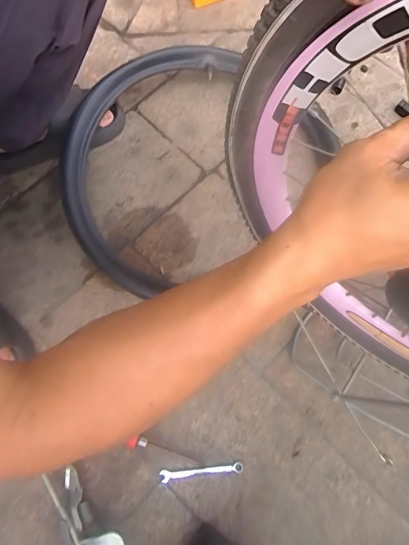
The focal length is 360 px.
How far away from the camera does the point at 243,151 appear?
1.105 feet

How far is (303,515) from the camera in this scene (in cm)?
48.8

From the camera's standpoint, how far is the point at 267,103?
10.86 inches

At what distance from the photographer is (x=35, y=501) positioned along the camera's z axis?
1.638ft

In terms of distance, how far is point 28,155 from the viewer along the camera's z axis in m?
0.634

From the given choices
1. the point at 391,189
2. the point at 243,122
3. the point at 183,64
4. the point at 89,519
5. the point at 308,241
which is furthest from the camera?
the point at 183,64

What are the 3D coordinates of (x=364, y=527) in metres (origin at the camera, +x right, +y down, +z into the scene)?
(0.216, 0.343, 0.485)

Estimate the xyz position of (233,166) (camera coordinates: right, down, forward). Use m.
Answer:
(0.028, -0.106, 0.359)

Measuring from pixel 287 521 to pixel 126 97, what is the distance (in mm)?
734

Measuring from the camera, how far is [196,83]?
0.682 metres

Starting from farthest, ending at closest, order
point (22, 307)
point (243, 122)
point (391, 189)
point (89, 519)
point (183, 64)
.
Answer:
point (183, 64) → point (22, 307) → point (89, 519) → point (243, 122) → point (391, 189)

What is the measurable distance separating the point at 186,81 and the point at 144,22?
16.8 centimetres

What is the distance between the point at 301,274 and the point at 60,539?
0.475 metres

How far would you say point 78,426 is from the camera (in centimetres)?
21.9

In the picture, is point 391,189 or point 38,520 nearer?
point 391,189

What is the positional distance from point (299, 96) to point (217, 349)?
18.6 centimetres

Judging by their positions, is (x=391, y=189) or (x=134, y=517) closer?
(x=391, y=189)

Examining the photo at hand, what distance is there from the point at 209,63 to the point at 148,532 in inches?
29.28

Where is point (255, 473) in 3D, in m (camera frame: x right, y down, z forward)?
(0.070, 0.280, 0.501)

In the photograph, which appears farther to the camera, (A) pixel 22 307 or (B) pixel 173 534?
(A) pixel 22 307

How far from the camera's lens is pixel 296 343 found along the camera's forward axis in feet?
1.807

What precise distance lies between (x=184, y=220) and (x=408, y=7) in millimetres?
462

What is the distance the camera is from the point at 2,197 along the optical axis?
2.047ft
